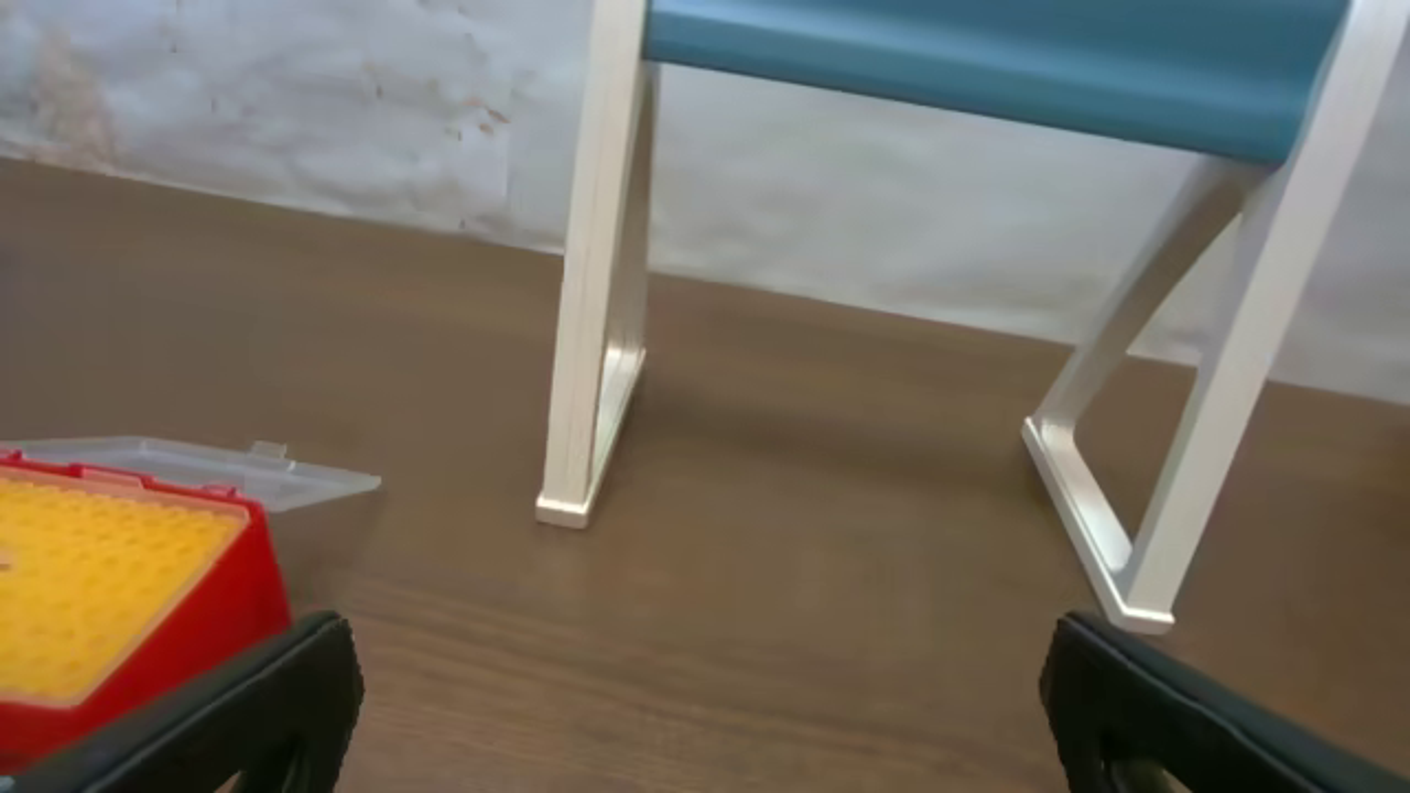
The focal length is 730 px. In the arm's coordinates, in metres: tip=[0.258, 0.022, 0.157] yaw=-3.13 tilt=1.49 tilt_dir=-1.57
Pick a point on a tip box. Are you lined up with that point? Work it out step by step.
Tip box: pixel (122, 593)
Spot straight below the gripper: below the image
Gap right in the image ≈ -0.169 m
Gap up in the image ≈ 0.086 m
Image right, in the arm's axes = (cos(yaw), sin(yaw)) = (cos(-3.13), sin(-3.13)) = (-1.000, -0.012)
Image up, in the arm's axes = (-sin(yaw), cos(yaw)) = (0.012, -1.000)
Move = gap right × image right + gap up × image up = -0.169 × (-1.000, -0.012) + 0.086 × (0.012, -1.000) = (0.170, -0.084) m
New position = tip + move = (0.258, 0.022) + (0.170, -0.084) = (0.428, -0.062) m
Length of the move = √(0.170² + (-0.084)²) = 0.190 m
Lined up (within 0.02 m)? 0.190 ≥ 0.02, so no
